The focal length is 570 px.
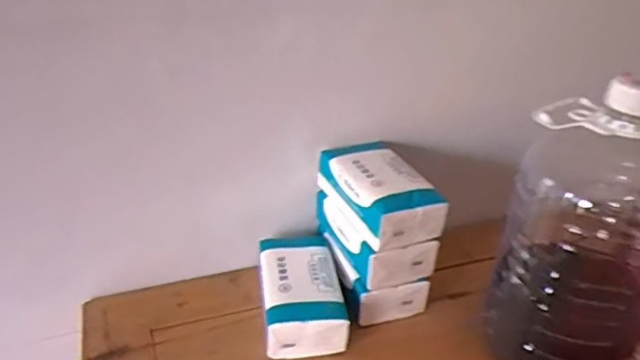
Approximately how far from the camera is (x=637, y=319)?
0.571 m

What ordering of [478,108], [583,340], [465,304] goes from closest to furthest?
[583,340], [465,304], [478,108]

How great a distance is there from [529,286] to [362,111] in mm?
420

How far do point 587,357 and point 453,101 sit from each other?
55.2cm

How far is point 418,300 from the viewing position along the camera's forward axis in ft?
2.341

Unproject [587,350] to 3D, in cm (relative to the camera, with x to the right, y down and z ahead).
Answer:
(28.0, 17.8, 59.7)

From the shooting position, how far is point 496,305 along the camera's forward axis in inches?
26.74

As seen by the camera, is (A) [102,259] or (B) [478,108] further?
(B) [478,108]

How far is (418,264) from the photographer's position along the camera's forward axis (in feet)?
2.237

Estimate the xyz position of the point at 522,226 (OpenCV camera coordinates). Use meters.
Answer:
(0.218, 0.051, 0.615)

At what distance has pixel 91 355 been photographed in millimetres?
671

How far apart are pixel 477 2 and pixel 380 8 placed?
231mm

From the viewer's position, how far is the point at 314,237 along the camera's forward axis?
2.524ft

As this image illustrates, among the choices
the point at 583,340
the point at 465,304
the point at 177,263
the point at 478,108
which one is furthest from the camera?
the point at 478,108

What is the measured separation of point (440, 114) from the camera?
1.046m

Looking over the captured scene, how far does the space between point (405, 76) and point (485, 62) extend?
215mm

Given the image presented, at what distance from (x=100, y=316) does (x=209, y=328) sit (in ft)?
0.465

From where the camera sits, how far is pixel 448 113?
105.1cm

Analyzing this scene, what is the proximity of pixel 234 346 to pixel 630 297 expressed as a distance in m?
0.432

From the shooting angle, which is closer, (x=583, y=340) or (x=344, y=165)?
(x=583, y=340)

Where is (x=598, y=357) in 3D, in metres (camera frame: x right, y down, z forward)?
(0.289, 0.184, 0.594)

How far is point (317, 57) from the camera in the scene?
0.779 metres

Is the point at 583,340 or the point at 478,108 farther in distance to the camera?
the point at 478,108
